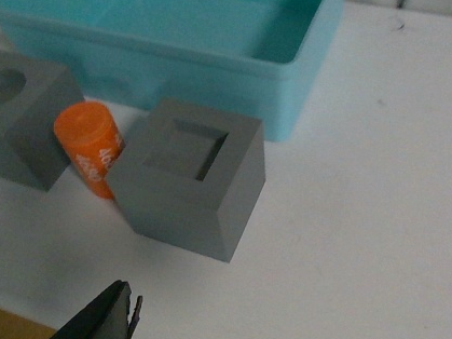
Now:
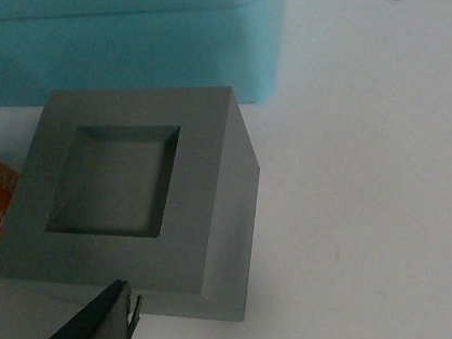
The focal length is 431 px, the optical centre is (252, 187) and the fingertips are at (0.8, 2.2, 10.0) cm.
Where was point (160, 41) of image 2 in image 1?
[227, 87]
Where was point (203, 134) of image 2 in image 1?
[239, 139]
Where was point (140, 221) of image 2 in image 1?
[193, 174]
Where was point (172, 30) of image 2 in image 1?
[235, 83]
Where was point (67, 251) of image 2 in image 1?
[153, 176]
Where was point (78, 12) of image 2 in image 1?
[180, 58]
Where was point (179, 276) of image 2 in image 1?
[208, 200]
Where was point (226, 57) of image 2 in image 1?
[264, 107]
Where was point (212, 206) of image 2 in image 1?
[234, 173]
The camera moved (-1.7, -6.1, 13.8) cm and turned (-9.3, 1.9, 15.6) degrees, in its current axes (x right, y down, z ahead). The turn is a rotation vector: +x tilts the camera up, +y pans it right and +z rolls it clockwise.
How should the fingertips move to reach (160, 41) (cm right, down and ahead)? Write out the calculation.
In image 1: (227, 87)
Lens distortion: small, but the shift is too small to rely on once the turn is undone
Depth by eye: about 22.5 cm
Right of the camera = (x - centre x) * depth / focal length = (160 - 252) * 22.5 / 431 = -4.8 cm
Down from the camera = (y - centre y) * depth / focal length = (41 - 187) * 22.5 / 431 = -7.6 cm
Offset = (right, down, depth) - fingertips = (-4.8, -7.6, 22.5) - (0.8, 2.2, 10.0) = (-5.6, -9.8, 12.5) cm
Between the fingers? no
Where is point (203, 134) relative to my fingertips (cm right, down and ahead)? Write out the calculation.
In image 1: (239, 139)
Lens distortion: small
Without the rotation = (239, 139) rotated by (9.3, -1.9, -15.6) degrees = (202, 74)
Disparity in y = 74 - 134 = -60 px
Pixels from centre = 74 - 187 = -113 px
Depth = (focal length * move down - pixels from centre * move ahead) / disparity = (431 * (-6.1) - (-113) * 13.8) / (-60) = (-2629.1 - (-1559.4)) / (-60) = -1069.7 / (-60) = 17.8 cm
Right of the camera = (x - centre x) * depth / focal length = (203 - 252) * 17.8 / 431 = -2.0 cm
Down from the camera = (y - centre y) * depth / focal length = (134 - 187) * 17.8 / 431 = -2.2 cm
Offset = (right, down, depth) - fingertips = (-2.0, -2.2, 17.8) - (0.8, 2.2, 10.0) = (-2.8, -4.4, 7.8) cm
Between the fingers? no
